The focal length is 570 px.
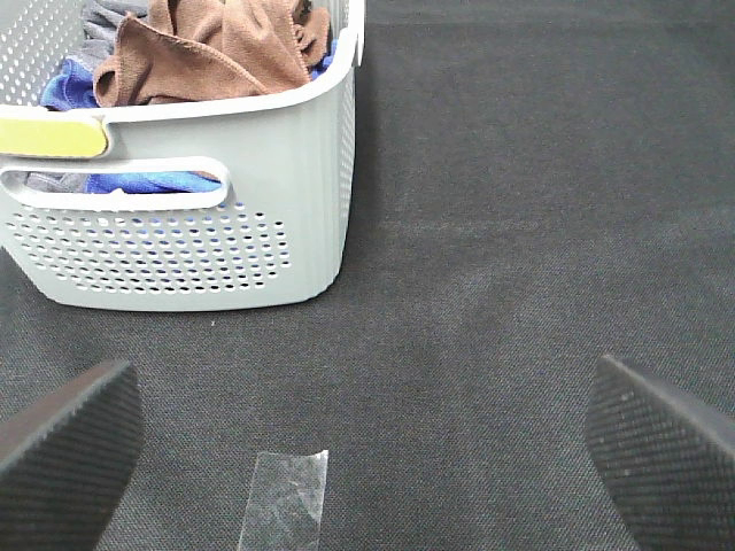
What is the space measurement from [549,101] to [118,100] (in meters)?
0.401

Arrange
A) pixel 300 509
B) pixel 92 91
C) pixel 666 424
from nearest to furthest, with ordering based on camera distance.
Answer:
1. pixel 666 424
2. pixel 300 509
3. pixel 92 91

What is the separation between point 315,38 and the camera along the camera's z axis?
0.529 meters

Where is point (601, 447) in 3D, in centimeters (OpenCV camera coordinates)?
(4.8, 4.0, 11.7)

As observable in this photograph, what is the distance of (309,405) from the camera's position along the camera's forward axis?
36.9cm

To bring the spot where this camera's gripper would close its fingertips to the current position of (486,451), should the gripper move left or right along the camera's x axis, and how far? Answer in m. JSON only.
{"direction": "right", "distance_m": 0.074}

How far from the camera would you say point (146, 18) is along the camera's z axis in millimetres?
551

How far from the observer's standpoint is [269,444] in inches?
13.87

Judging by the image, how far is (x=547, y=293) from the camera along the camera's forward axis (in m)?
0.425

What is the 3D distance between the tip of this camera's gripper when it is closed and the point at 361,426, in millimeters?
252

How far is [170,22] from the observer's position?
486 millimetres

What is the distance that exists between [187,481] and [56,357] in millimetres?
133

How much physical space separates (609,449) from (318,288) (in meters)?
0.309

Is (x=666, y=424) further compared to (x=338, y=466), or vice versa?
(x=338, y=466)

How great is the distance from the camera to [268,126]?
280mm

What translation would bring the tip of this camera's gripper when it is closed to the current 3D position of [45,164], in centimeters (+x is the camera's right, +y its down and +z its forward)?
(-15.9, -7.4, 16.4)

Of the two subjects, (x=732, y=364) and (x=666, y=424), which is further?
(x=732, y=364)

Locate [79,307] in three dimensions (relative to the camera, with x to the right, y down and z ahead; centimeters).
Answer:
(-20.6, 4.1, 41.2)

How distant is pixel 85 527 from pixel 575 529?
0.298 metres

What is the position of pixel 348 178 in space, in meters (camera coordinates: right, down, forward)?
(-0.012, -0.053, 0.419)

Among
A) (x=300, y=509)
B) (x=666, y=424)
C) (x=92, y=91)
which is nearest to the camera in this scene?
(x=666, y=424)

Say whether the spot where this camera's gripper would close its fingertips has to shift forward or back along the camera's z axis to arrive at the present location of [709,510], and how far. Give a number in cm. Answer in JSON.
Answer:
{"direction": "back", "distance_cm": 3.6}

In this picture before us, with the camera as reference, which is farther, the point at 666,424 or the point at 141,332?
the point at 141,332

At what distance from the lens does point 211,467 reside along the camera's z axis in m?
0.344

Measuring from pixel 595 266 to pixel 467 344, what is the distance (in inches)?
4.99

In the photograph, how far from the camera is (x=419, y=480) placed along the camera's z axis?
33.8 centimetres

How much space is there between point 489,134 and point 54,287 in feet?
1.276
